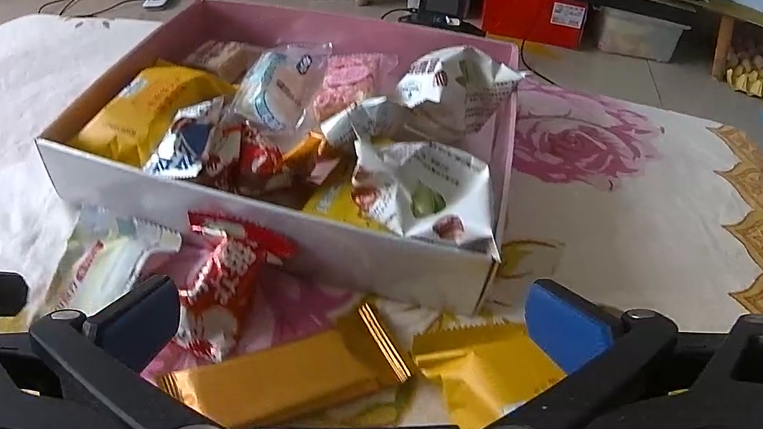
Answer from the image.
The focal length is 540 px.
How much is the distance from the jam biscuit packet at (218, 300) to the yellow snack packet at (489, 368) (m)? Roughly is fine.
0.12 m
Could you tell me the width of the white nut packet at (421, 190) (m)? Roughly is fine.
Looks like 0.04 m.
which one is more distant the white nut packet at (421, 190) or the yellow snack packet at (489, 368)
The white nut packet sits farther back.
